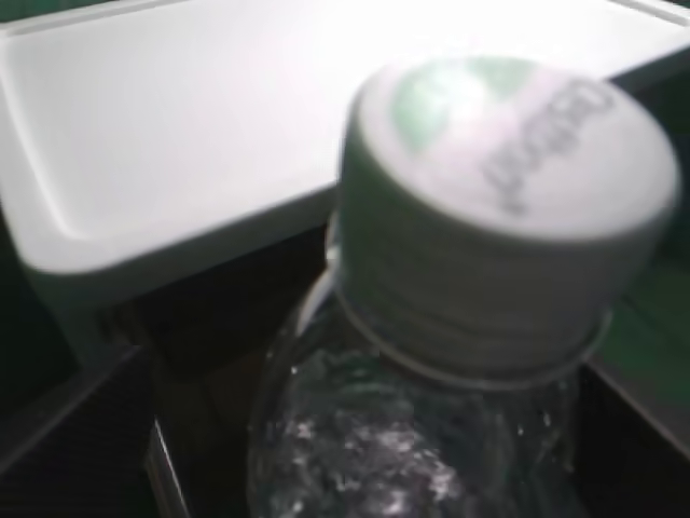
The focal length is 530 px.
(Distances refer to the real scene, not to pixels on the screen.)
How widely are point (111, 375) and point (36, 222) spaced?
0.088 m

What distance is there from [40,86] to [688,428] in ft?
0.894

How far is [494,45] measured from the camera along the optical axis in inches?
10.81

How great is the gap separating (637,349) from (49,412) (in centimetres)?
51.2

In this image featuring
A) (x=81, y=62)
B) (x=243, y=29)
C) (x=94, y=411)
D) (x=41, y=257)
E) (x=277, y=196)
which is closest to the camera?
(x=94, y=411)

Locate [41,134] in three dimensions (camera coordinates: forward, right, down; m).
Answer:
(0.210, -0.119, -0.042)

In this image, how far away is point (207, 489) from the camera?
0.854 feet

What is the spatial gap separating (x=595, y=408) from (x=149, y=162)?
161 mm

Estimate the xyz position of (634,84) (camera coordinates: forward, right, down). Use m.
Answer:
(0.259, 0.140, -0.076)

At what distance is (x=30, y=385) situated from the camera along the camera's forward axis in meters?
0.450

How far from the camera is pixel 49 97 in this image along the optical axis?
0.237 meters

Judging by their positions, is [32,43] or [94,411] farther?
[32,43]

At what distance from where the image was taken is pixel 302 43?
0.285m

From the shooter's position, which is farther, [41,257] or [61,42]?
[61,42]

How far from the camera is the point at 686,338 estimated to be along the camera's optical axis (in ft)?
1.616

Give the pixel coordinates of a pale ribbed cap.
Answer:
(507,205)

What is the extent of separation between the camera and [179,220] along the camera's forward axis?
16.7 cm

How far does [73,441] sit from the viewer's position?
0.289 feet
